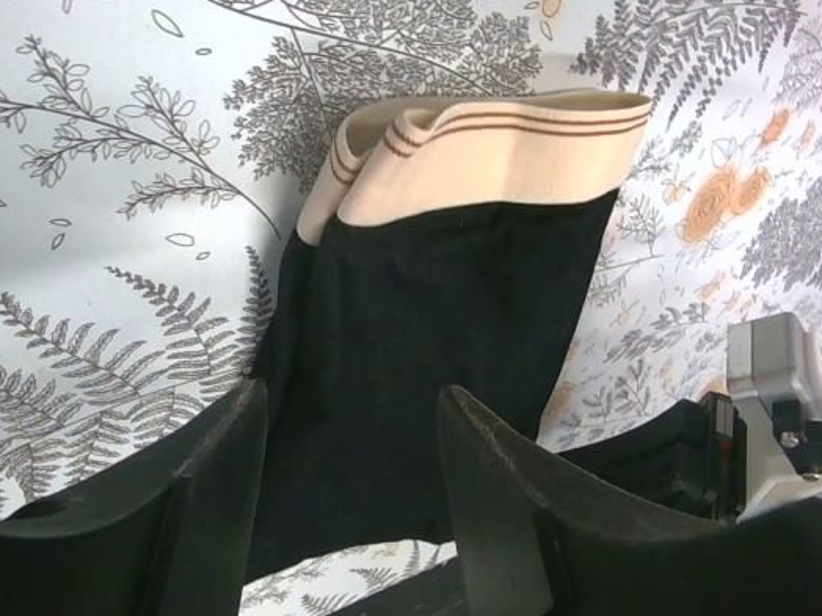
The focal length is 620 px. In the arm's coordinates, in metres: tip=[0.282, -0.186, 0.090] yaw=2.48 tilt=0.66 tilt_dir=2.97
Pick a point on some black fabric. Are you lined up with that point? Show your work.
Black fabric: pixel (465, 297)
Where the gripper would land if lowered straight down: (228, 275)
Error right in the picture ≈ 0.095 m
Error up in the picture ≈ -0.035 m
Picture right, in the arm's axes = (cos(yaw), sin(yaw)) = (cos(2.48), sin(2.48)) = (-0.789, 0.614)
Picture up, in the arm's axes = (-sin(yaw), cos(yaw)) = (-0.614, -0.789)
Move = error right × picture right + error up × picture up = 0.095 × (-0.789, 0.614) + (-0.035) × (-0.614, -0.789) = (-0.053, 0.086) m
Target = tip + move = (0.282, -0.186) + (-0.053, 0.086) = (0.229, -0.100) m
Length of the move = √((-0.053)² + 0.086²) = 0.101 m
Lined up (within 0.02 m)? 0.101 ≥ 0.02, so no
